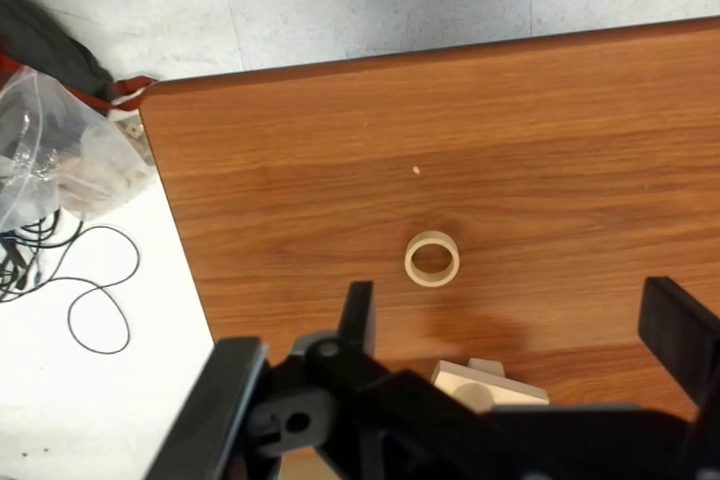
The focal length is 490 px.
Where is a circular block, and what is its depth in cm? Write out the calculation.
Location: (432, 280)
Opposite edges: (432, 230), (432, 287)
Size in the image = 287 − 230 = 57 px
True size ≈ 4.4 cm
Depth = focal length × true size / size in the image = 490 × 4.4 / 57 = 37.8 cm
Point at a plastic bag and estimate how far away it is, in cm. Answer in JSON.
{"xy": [70, 160], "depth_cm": 84.4}
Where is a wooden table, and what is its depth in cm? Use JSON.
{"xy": [567, 168], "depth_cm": 35.2}
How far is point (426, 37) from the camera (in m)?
1.009
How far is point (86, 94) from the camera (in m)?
0.988
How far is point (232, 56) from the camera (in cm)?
103.1
